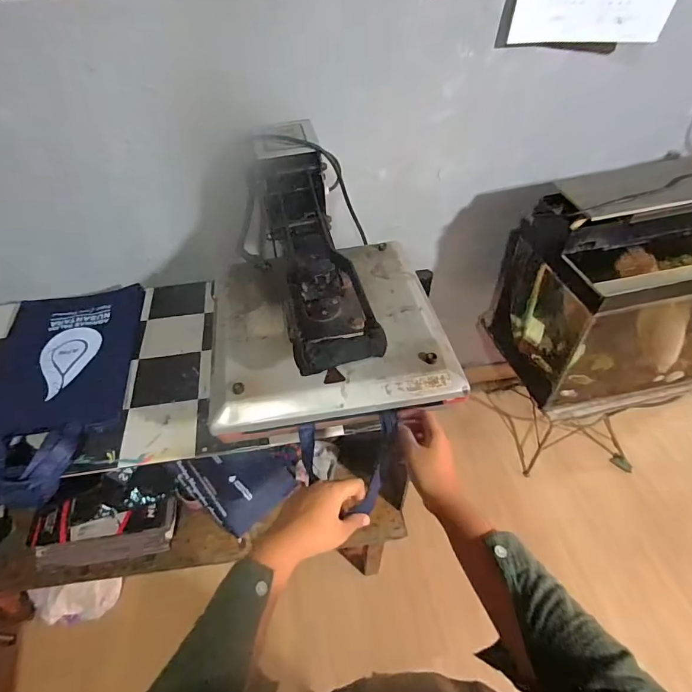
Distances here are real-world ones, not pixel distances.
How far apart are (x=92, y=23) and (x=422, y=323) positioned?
90.4 cm

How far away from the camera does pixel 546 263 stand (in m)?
1.027

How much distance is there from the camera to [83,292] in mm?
1149

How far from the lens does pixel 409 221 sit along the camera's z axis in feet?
3.890

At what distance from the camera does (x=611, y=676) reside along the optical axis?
370 millimetres

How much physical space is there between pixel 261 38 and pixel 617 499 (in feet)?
5.780

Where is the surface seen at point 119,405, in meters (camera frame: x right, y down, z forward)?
(-0.462, 0.120, 0.833)

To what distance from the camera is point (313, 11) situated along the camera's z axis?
84.8 centimetres

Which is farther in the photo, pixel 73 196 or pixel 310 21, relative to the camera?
pixel 73 196

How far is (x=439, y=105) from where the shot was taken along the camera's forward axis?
1000mm

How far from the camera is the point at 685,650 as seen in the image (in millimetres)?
1351

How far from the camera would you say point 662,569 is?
4.773 ft

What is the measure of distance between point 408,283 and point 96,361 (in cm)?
69.9

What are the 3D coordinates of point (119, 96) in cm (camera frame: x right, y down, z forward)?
(-52.8, -58.1, 91.0)

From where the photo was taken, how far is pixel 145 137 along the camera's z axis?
979 millimetres

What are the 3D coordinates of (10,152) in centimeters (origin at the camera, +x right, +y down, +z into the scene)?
(-81.5, -46.8, 93.3)

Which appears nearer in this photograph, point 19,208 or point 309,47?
point 309,47

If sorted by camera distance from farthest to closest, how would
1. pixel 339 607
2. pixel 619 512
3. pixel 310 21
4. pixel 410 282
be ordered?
1. pixel 619 512
2. pixel 339 607
3. pixel 310 21
4. pixel 410 282

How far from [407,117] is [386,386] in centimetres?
73.1

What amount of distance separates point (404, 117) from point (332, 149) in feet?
0.623

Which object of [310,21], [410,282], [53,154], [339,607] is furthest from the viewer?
[339,607]

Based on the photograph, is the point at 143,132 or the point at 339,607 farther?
the point at 339,607

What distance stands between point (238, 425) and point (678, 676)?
1.522m
